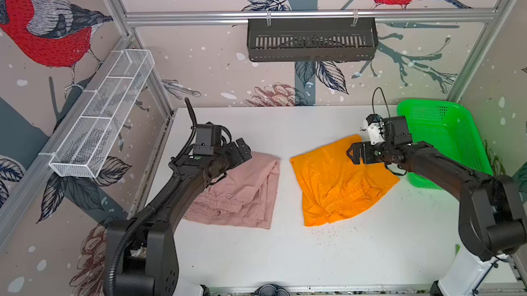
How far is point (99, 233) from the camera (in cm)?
84.5
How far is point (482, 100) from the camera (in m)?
1.027
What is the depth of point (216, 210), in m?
0.919
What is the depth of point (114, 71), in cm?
86.3
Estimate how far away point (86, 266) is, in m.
0.789
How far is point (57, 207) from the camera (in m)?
0.702
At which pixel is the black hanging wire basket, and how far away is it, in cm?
(279, 42), 107.6 cm
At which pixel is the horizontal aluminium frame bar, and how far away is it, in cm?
(134, 17), 92.9 cm
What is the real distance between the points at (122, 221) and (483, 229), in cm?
58.4
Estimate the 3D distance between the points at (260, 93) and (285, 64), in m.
0.176
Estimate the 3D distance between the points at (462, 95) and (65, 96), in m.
1.334
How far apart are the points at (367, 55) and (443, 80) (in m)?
0.442
